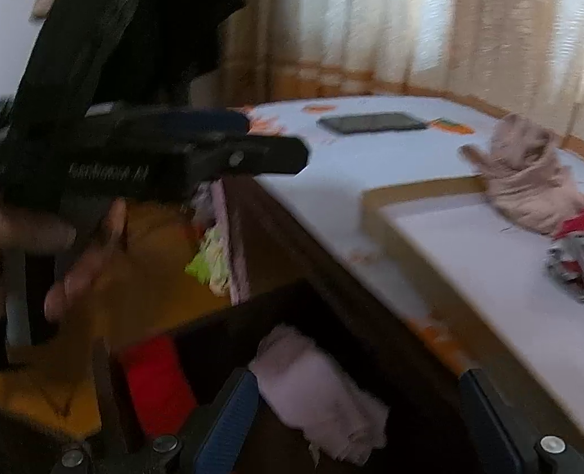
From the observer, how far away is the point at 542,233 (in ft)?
0.72

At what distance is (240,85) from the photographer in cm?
144.9

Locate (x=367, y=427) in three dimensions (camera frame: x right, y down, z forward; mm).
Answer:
(47, 126, 200)

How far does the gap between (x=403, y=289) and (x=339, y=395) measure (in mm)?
96

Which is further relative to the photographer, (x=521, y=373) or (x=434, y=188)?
(x=434, y=188)

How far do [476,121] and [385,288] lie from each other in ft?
1.68

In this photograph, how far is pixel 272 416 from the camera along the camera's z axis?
232mm

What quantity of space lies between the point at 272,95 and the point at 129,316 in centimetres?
99.9

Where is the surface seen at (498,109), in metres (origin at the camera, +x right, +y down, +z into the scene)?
(0.399, -0.275, 0.573)

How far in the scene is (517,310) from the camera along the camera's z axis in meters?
0.15

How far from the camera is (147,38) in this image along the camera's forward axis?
0.88 meters

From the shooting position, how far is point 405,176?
0.29 meters

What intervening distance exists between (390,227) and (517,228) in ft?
0.39

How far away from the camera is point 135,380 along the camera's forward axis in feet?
0.70

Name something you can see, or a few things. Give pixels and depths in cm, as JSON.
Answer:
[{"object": "tray", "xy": [412, 192], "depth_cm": 23.4}]

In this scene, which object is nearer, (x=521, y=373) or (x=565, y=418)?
(x=565, y=418)

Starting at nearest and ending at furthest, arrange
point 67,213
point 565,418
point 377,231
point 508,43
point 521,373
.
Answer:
point 565,418, point 521,373, point 67,213, point 377,231, point 508,43

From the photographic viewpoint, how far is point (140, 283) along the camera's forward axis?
4.145 feet
